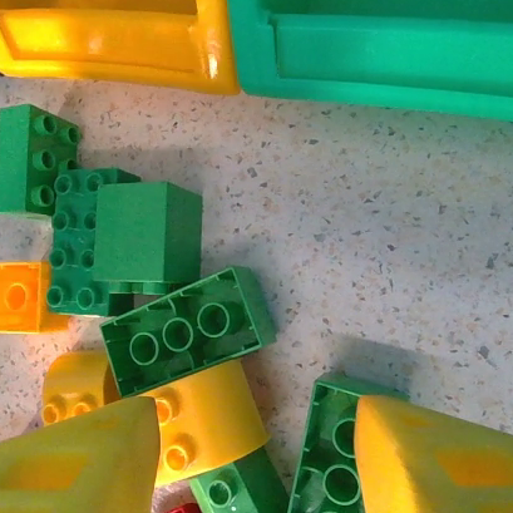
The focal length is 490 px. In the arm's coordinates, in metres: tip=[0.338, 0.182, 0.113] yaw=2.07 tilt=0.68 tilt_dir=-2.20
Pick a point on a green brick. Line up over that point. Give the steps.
Green brick: at (334, 462)
Spot straight below the gripper: (335, 371)
Gap right in the image ≈ -0.001 m
Gap up in the image ≈ -0.030 m
Image right, in the arm's axes = (cos(yaw), sin(yaw)) = (cos(2.07), sin(2.07)) = (-0.479, 0.878)
Image up, in the arm's axes = (-sin(yaw), cos(yaw)) = (-0.878, -0.479)
Move = gap right × image right + gap up × image up = -0.001 × (-0.479, 0.878) + (-0.030) × (-0.878, -0.479) = (0.027, 0.013) m
Goal = tip + move = (0.338, 0.182) + (0.027, 0.013) = (0.365, 0.195) m
Length of the move = √(0.027² + 0.013²) = 0.030 m
Already lined up (within 0.02 m)? 0.030 ≥ 0.02, so no
